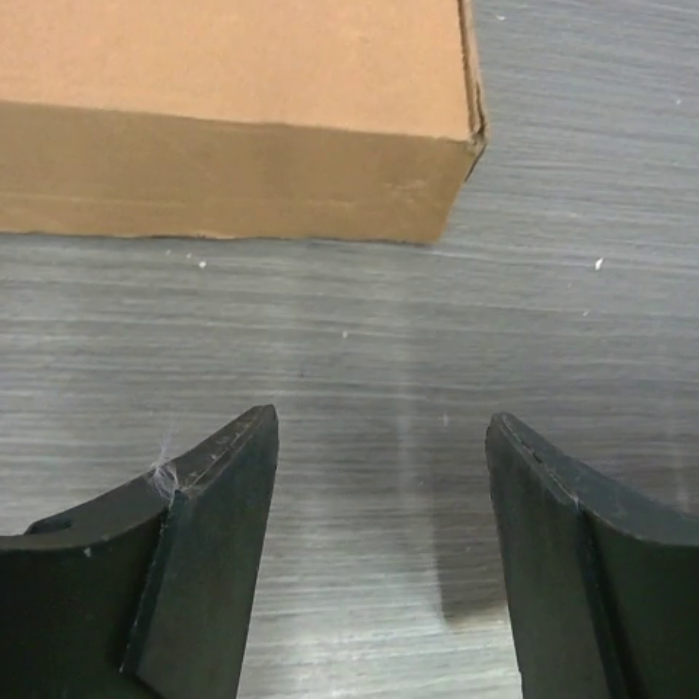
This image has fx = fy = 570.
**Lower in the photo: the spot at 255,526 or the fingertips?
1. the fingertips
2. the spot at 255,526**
2. the spot at 255,526

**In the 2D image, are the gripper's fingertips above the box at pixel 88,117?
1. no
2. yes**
1. no

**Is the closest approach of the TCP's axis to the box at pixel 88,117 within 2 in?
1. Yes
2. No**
2. No

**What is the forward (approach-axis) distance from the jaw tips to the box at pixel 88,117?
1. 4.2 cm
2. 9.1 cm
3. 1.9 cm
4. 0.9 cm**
2. 9.1 cm

